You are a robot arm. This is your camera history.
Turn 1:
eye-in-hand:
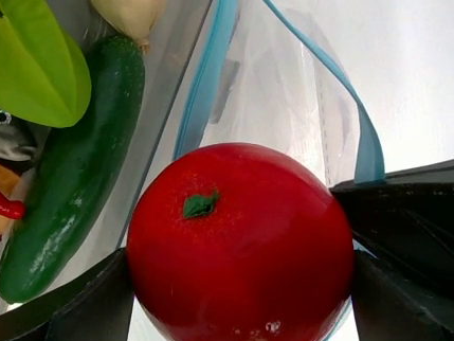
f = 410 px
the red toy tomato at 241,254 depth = 11 centimeters.
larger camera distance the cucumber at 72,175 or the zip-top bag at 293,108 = The zip-top bag.
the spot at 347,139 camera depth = 35 centimeters.
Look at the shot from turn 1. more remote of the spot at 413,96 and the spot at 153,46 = The spot at 413,96.
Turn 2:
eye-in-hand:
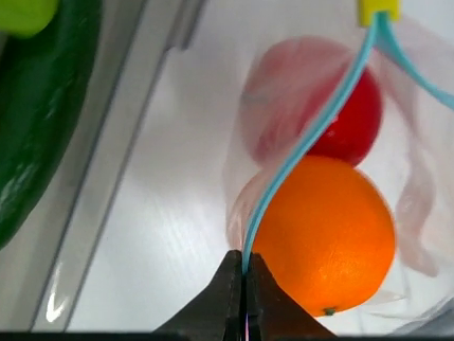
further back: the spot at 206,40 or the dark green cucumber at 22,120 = The spot at 206,40.
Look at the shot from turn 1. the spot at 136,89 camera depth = 26 centimeters.
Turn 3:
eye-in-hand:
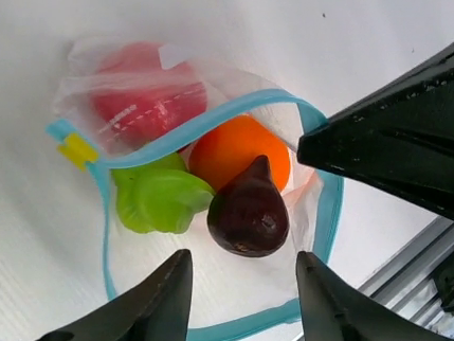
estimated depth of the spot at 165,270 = 12 centimeters.
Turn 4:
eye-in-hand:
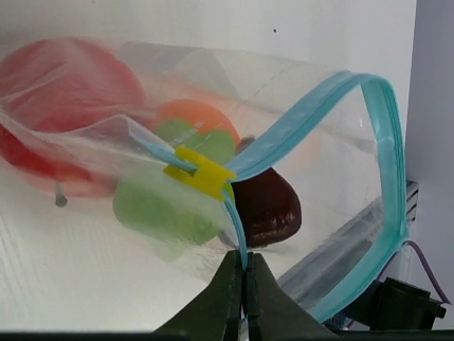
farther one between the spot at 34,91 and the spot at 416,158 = The spot at 416,158.
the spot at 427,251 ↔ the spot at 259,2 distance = 65 centimeters.
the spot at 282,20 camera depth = 39 centimeters.
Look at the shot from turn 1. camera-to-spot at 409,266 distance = 15 centimeters.
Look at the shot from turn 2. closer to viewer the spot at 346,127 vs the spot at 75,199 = The spot at 346,127.
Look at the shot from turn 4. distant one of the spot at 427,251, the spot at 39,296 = The spot at 427,251.
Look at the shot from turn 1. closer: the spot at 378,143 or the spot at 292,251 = The spot at 292,251.
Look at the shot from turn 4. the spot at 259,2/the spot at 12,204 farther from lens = The spot at 259,2.
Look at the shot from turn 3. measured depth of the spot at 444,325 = 48 centimeters.
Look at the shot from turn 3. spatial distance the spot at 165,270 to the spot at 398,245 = 40 centimeters.
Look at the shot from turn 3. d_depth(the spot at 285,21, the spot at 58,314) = 8 centimeters.
